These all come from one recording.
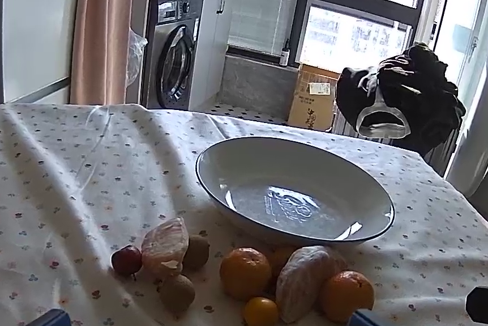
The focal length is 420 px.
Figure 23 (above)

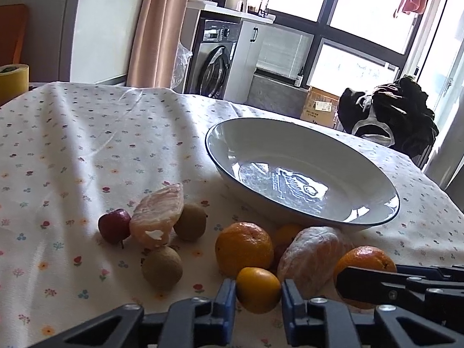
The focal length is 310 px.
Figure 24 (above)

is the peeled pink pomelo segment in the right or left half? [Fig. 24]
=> left
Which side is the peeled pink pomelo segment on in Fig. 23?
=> left
